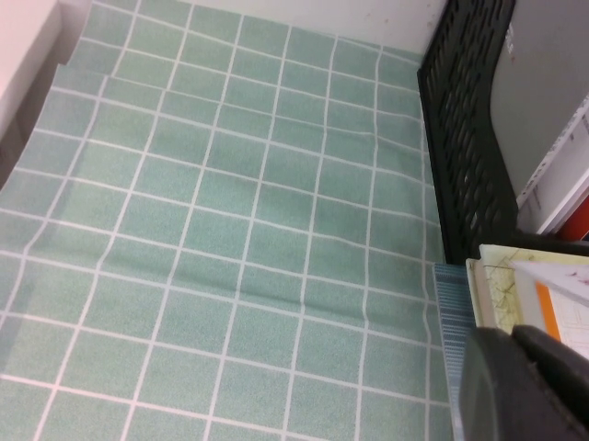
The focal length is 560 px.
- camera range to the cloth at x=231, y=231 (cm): 44.2
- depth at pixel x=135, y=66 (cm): 52.1
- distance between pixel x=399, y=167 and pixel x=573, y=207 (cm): 17.3
